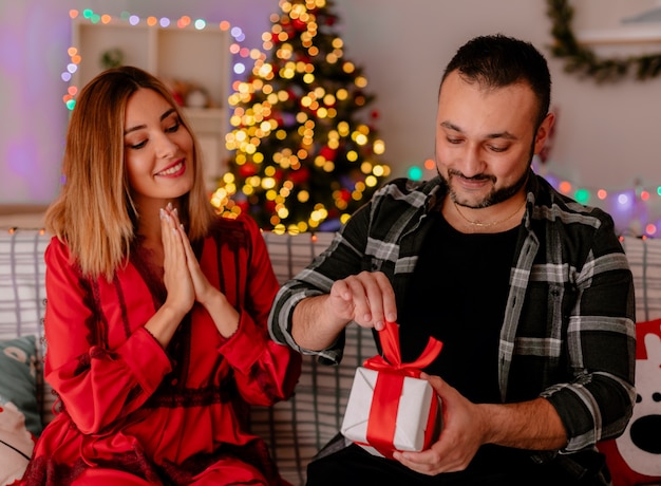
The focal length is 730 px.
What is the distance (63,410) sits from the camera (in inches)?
60.2

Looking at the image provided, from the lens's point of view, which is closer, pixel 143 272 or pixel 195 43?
pixel 143 272

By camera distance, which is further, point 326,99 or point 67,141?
point 326,99

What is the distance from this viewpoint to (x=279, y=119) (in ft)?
12.6

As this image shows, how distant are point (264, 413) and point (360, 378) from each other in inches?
32.1

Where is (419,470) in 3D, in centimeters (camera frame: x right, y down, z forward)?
(13, 33, 106)

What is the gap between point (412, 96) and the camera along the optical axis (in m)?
4.73

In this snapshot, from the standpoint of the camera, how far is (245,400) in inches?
64.0

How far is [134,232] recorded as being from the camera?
1581 mm

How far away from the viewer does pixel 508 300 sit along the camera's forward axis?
1.36 meters

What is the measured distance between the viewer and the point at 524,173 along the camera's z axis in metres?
1.37

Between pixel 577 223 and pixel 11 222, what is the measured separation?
2.96m

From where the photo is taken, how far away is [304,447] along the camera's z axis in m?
1.81

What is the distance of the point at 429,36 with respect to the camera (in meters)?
4.68

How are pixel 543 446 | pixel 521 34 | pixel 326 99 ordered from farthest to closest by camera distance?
pixel 521 34
pixel 326 99
pixel 543 446

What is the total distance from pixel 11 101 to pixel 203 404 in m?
3.55

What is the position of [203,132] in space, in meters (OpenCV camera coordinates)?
(-0.79, -0.69, 4.56)

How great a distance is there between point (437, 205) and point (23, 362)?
3.33 ft

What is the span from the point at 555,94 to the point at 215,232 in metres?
3.41

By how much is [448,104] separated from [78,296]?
0.82 metres

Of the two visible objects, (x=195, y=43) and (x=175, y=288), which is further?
(x=195, y=43)

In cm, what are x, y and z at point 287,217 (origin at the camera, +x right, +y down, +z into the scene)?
(-23, -14, 387)

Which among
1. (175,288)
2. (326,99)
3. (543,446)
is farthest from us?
(326,99)
